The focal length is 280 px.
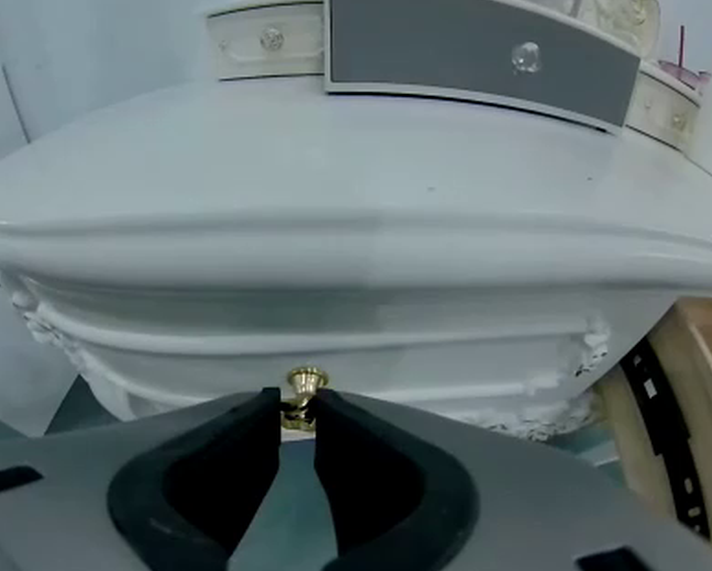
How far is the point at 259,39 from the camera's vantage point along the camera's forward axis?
21.8 cm

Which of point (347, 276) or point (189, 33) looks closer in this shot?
point (347, 276)

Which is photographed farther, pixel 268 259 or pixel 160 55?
pixel 160 55

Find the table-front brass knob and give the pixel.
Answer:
[305, 384]

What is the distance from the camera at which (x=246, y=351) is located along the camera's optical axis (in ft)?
0.356

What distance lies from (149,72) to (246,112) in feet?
1.529

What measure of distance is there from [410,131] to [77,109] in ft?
2.358

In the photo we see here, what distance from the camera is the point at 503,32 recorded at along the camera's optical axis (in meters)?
0.125

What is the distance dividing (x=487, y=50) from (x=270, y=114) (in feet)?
0.455

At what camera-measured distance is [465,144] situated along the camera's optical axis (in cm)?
11.3

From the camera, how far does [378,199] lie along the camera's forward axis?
64 millimetres

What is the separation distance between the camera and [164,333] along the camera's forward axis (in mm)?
102

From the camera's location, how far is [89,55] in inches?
10.67

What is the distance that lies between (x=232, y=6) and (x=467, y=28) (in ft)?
0.816

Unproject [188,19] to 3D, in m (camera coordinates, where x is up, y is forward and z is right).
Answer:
(0.432, 0.276, -0.251)

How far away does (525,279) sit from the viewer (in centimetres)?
8.7

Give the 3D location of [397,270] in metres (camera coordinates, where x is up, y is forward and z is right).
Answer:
(0.004, 0.071, 0.010)

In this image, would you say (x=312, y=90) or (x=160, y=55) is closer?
(x=312, y=90)
